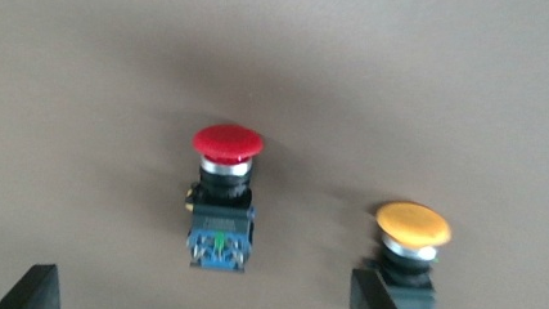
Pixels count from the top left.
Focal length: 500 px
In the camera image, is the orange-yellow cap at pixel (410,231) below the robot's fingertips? No.
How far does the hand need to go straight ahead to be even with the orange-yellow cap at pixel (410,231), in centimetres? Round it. Close to 11 cm.
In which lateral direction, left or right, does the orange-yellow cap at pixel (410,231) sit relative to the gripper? right
